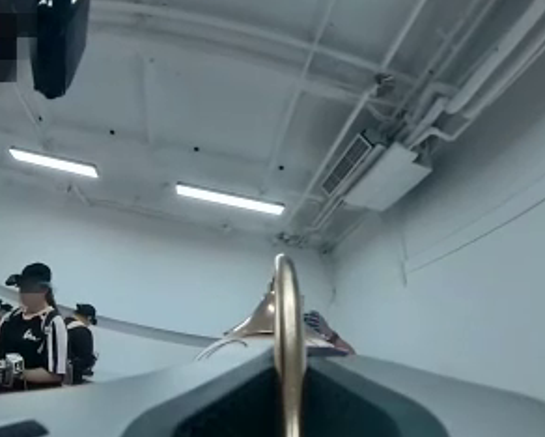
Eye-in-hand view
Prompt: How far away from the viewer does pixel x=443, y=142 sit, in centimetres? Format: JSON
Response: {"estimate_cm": 230}

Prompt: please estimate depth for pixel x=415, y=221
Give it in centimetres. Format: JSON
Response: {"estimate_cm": 259}

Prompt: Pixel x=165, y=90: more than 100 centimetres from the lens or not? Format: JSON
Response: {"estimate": true}

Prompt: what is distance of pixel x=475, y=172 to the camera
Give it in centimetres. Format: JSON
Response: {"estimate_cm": 190}

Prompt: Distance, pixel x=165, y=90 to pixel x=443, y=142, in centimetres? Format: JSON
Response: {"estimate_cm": 272}

